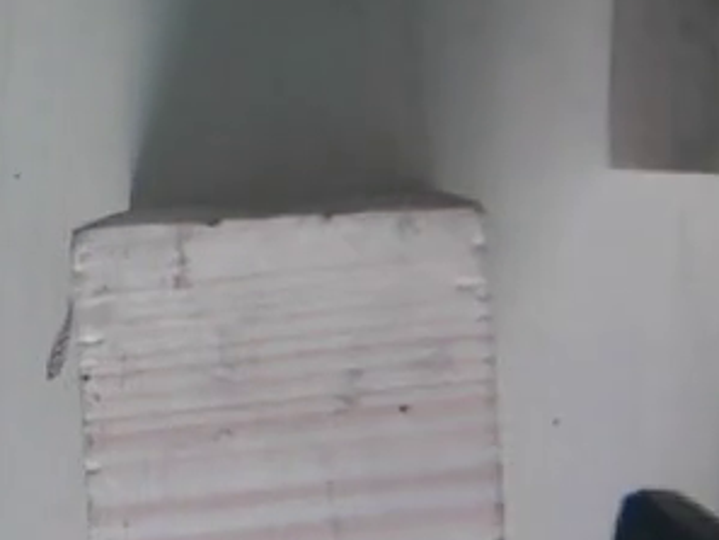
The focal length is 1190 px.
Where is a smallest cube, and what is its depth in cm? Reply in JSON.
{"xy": [289, 369], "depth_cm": 14.0}
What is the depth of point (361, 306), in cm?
13.9
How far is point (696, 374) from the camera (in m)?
0.187
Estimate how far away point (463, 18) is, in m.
0.185
